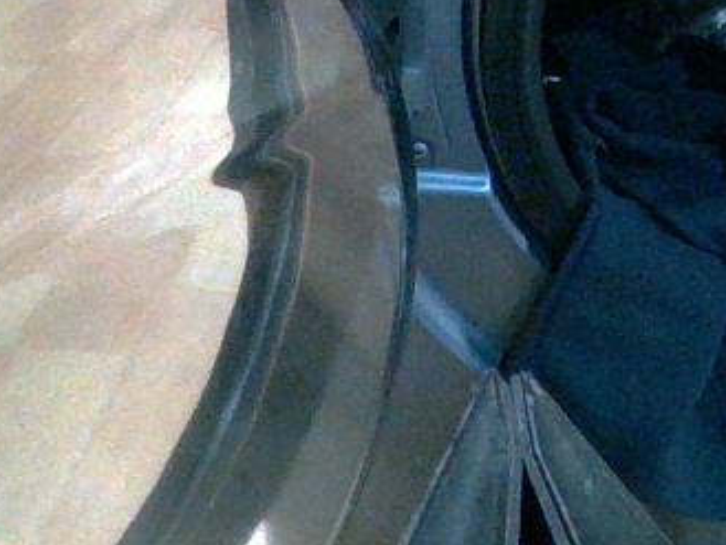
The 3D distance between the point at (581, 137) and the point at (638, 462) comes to 0.179 m.
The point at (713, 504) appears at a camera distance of 0.499 m.
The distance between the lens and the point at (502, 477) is 0.078 m.
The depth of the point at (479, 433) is 0.085 m.
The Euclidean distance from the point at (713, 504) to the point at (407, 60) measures 0.312 m.
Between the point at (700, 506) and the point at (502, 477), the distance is 0.470 m.
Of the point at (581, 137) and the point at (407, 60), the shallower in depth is the point at (407, 60).
